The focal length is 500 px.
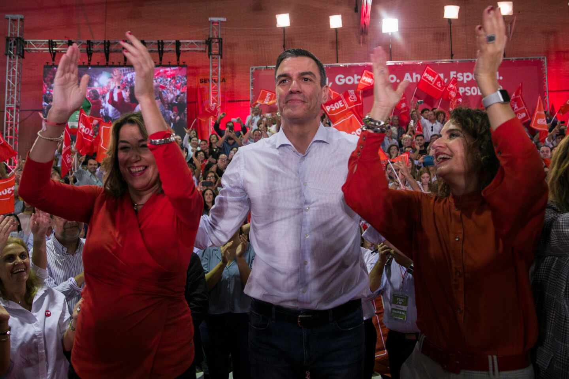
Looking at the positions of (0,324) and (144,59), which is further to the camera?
(0,324)

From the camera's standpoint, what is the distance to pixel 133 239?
175 cm

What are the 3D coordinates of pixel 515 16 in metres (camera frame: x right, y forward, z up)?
(6.06, 13.10, 4.54)

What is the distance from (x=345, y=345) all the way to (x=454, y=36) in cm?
1303

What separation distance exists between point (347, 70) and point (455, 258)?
10.9 metres

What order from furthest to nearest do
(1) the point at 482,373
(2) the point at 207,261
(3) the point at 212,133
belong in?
(3) the point at 212,133 > (2) the point at 207,261 > (1) the point at 482,373

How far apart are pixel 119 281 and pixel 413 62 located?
11415 mm

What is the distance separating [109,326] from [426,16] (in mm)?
13510

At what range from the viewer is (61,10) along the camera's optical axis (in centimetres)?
1416

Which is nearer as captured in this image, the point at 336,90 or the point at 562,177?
the point at 562,177

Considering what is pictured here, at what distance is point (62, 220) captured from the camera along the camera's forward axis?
125 inches

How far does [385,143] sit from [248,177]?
7325 mm

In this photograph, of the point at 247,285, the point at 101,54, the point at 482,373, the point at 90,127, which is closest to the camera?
the point at 482,373

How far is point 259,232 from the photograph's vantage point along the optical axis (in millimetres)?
1978

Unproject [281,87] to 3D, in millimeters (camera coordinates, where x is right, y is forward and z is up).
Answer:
(-11, 2066, 422)

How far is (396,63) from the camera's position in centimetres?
1203

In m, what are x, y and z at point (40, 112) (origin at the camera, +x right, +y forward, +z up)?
(-6.65, 13.58, 2.10)

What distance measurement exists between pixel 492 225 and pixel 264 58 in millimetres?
12755

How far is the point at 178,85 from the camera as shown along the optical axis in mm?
12531

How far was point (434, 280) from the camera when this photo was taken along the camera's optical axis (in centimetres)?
171

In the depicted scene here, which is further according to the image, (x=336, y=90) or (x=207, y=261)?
(x=336, y=90)

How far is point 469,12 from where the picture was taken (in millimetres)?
13242

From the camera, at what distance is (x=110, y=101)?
41.5ft
